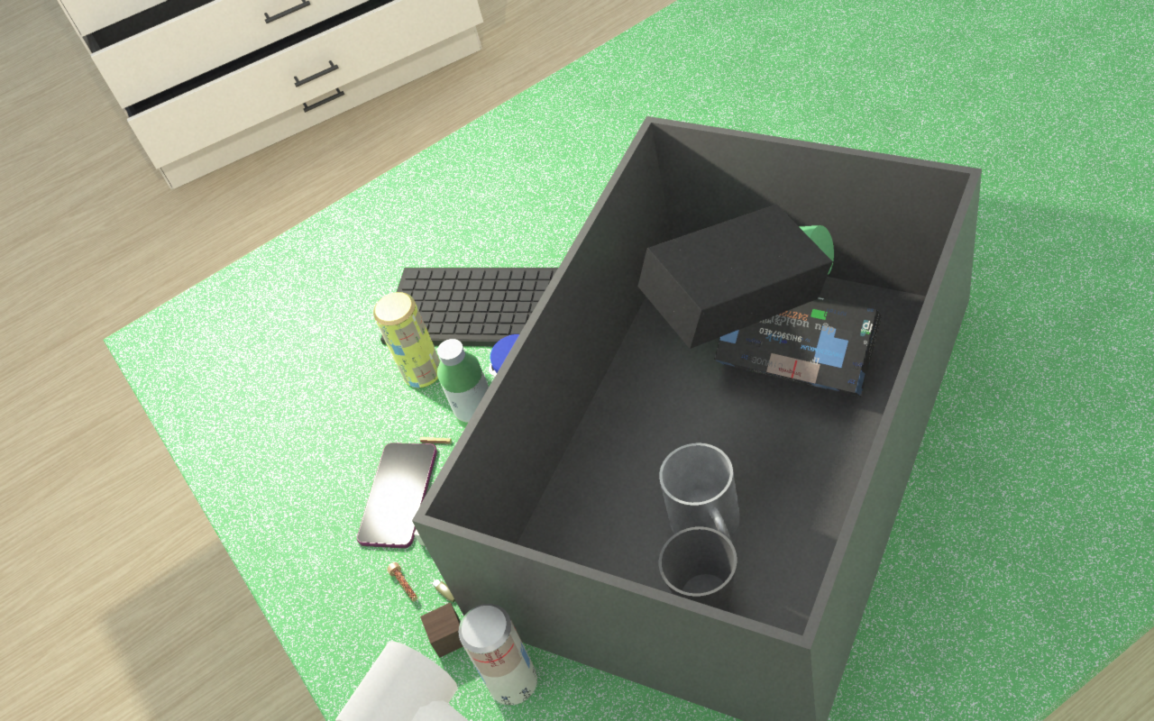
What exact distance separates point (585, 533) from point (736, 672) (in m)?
0.306

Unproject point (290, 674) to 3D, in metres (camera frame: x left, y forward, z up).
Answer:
(0.523, 2.252, -0.574)

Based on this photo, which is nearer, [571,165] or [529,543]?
[529,543]

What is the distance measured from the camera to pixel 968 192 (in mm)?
1329

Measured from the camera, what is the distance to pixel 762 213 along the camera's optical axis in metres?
1.356

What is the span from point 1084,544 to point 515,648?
1.978 feet

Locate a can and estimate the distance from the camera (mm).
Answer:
(407, 339), 1511 mm

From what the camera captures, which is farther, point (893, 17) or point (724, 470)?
point (893, 17)

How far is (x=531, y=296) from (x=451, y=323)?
0.112 metres

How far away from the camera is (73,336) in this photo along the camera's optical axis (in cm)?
291.6

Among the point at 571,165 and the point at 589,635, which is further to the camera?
the point at 571,165

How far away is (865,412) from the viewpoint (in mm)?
1438

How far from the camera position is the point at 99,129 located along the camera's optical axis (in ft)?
11.208

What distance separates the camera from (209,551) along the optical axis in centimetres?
245.7

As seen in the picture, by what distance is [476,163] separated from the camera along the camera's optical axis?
6.041 feet

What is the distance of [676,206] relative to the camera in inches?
62.79

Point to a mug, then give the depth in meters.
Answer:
(697,484), 1.401 meters

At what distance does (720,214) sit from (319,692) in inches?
29.64

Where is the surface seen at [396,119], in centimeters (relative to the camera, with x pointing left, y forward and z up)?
(47.0, 320.4, 62.7)
